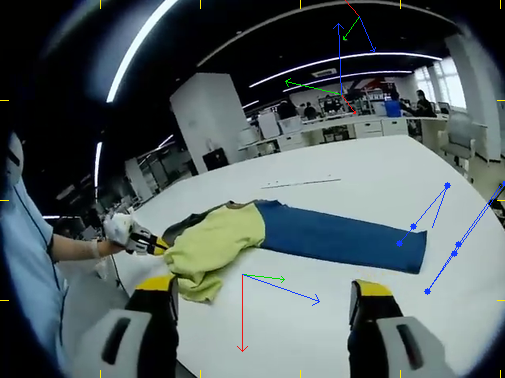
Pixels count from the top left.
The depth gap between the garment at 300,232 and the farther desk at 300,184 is 9 inches.
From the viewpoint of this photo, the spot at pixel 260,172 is 34 inches away.
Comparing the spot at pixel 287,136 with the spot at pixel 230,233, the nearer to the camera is the spot at pixel 230,233.
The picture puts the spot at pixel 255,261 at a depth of 11 inches.
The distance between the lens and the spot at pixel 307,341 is 5 inches.
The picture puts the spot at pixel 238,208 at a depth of 20 inches.
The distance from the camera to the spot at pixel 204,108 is 107 inches.
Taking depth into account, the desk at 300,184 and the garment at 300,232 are 11 inches apart.
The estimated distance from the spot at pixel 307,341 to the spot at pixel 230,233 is 12 inches.
